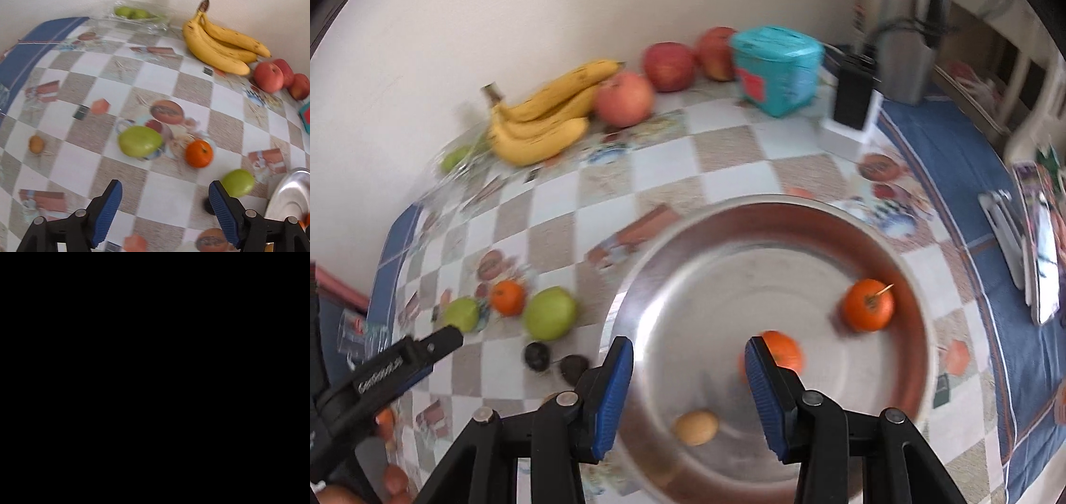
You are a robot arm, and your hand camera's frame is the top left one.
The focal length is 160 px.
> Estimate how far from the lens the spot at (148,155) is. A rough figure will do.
The depth is 21 centimetres.
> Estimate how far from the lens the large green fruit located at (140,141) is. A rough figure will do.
The depth is 18 centimetres.
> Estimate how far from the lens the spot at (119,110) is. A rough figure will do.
The depth is 23 centimetres.
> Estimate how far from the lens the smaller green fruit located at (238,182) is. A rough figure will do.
The depth is 16 centimetres.
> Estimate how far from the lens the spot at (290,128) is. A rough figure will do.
The depth is 25 centimetres.
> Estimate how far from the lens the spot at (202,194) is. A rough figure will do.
The depth is 19 centimetres.
